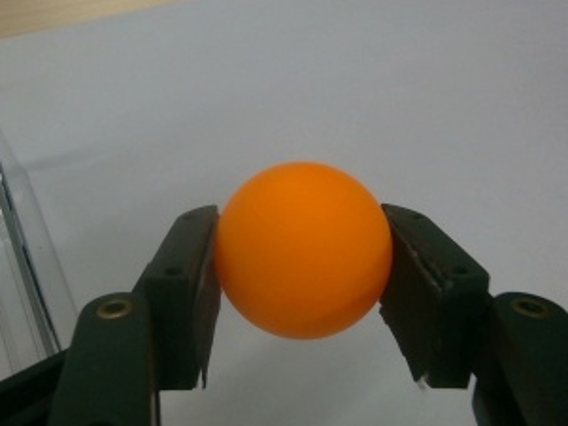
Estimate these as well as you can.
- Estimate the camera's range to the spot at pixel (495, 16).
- 360 millimeters
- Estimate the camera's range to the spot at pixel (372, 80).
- 287 millimeters
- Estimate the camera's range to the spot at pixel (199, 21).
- 290 millimeters
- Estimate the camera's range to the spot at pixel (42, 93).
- 230 millimeters
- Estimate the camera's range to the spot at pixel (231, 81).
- 262 millimeters
